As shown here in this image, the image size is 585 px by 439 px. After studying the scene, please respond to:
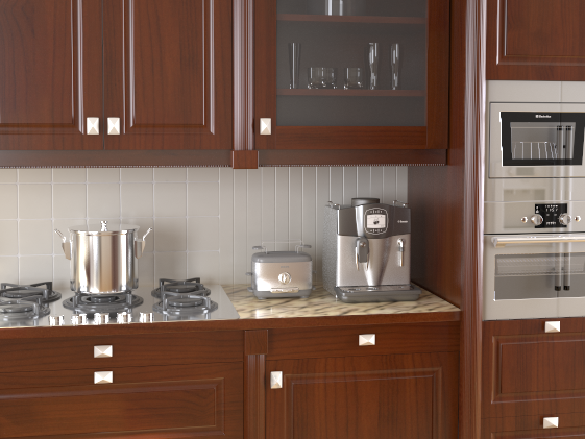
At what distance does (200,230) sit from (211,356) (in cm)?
66

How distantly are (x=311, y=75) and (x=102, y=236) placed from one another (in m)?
0.82

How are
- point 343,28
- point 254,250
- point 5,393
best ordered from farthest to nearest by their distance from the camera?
point 254,250 > point 343,28 > point 5,393

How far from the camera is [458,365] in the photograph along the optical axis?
2.93 meters

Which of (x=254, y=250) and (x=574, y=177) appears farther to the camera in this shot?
(x=254, y=250)

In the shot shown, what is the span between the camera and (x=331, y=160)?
115 inches

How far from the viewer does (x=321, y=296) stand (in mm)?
3103

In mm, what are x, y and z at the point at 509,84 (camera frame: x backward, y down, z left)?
(-2878, -424, -683)

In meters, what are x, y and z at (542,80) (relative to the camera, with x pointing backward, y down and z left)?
(-2.90, -0.44, -0.79)

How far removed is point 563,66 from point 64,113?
1.56m

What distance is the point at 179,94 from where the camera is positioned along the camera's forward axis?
2805 mm

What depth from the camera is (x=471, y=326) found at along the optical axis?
2.85 m

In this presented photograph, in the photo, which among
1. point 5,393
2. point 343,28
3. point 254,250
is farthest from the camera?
point 254,250

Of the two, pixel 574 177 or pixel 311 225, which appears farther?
pixel 311 225

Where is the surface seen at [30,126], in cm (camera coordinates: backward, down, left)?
(-275, -28, 78)

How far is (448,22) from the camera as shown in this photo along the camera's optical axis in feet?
9.62

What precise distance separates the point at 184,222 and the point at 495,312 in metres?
1.14

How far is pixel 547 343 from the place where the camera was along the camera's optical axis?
298 centimetres

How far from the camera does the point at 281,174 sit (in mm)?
3353

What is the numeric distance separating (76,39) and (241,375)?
44.3 inches

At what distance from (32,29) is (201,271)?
1072 mm

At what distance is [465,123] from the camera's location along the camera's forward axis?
280cm
